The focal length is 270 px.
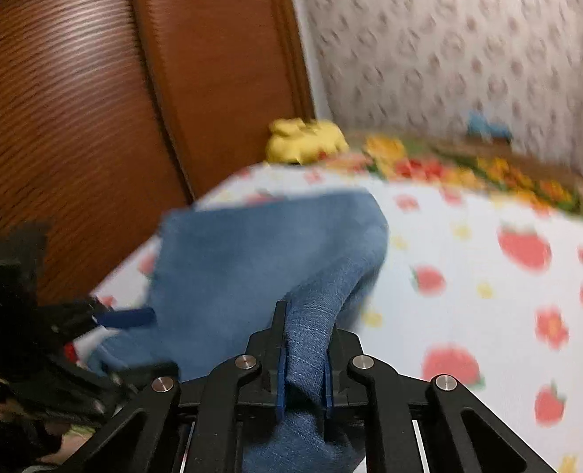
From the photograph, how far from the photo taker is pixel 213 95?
877 mm

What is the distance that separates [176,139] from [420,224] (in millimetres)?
784

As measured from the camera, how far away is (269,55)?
1042 mm

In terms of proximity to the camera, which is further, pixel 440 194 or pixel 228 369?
pixel 440 194

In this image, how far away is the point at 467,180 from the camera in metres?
0.905

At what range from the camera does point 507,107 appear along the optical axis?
1.341 metres

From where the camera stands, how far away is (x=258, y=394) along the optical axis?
68 millimetres

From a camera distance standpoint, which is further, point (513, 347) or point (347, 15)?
point (347, 15)

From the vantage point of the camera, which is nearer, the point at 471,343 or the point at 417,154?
the point at 471,343

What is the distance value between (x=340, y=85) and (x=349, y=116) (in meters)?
0.289

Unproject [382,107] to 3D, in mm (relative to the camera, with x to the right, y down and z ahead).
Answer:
(727, -1061, 1968)

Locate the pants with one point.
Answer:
[252, 257]

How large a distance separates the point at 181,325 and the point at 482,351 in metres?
0.277

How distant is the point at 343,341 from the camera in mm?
95

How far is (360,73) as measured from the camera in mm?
1892

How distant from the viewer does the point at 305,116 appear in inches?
52.39

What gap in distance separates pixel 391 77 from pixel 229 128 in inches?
59.69

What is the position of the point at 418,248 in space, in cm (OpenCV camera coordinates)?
(15.6, 1.4, 31.3)
